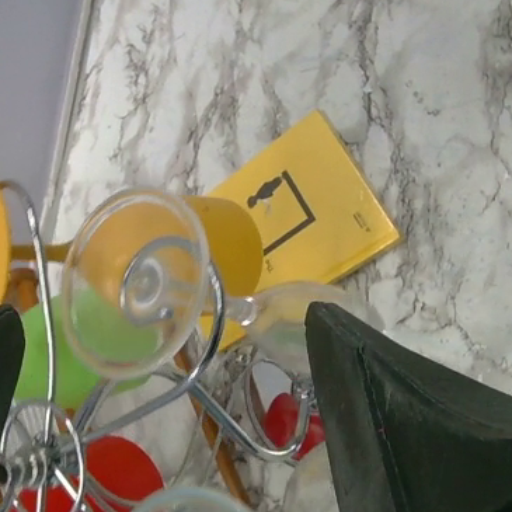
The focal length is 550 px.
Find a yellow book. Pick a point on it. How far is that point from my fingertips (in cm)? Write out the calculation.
Where the fingertips would meet: at (163, 315), depth ~ 14.9 cm
Yellow book: at (314, 208), depth ~ 50.9 cm
Ahead = object depth - fingertip depth = 50.9 - 14.9 = 36.0 cm
Right of the fingertips ~ 12.2 cm
Down from the fingertips ~ -5.4 cm
Total distance = sqrt(ahead**2 + right**2 + down**2) = sqrt(36.0**2 + 12.2**2 + (-5.4)**2) = 38.4 cm
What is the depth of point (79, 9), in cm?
76.1
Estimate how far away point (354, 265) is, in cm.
48.2
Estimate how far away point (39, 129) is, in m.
0.748
